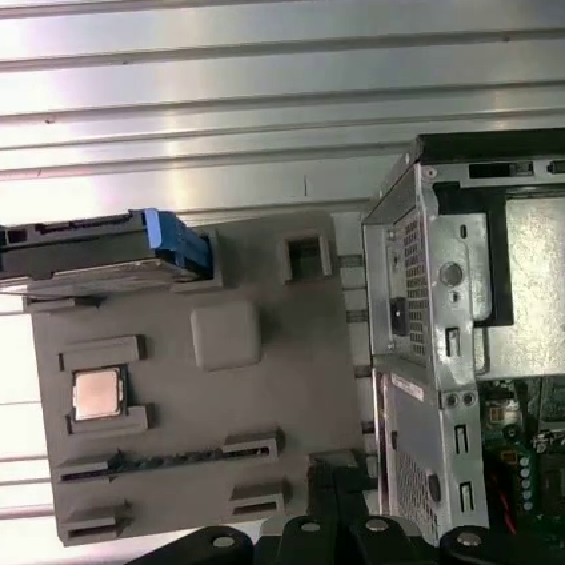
The processor chip located at (97, 393) measures 3.3cm across.
Of the processor chip located at (97, 393) and the disk located at (52, 253), nearest the camera position is the disk.
